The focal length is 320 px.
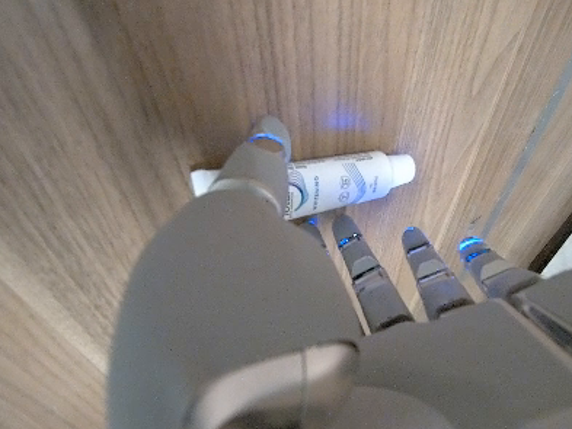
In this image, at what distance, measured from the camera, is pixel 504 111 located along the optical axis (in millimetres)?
219

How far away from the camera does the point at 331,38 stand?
138mm

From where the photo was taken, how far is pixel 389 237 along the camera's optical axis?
25.2 centimetres

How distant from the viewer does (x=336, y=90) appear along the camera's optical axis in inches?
6.02

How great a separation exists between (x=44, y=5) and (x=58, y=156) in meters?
0.043

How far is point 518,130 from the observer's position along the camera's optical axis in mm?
242

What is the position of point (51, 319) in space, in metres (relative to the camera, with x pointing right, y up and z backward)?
(-0.110, -0.046, -0.160)

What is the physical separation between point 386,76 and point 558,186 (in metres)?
0.335

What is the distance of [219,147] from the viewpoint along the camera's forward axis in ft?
0.475

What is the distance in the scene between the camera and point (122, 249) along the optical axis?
0.507 ft

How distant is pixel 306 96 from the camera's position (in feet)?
0.487

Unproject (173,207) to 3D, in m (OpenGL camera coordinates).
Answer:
(-0.050, 0.002, -0.153)

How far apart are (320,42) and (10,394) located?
0.223m

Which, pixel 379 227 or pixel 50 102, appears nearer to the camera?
pixel 50 102

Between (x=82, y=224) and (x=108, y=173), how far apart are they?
2.5cm

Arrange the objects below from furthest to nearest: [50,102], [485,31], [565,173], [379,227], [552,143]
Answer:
[565,173]
[552,143]
[379,227]
[485,31]
[50,102]

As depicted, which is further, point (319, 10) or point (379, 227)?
point (379, 227)
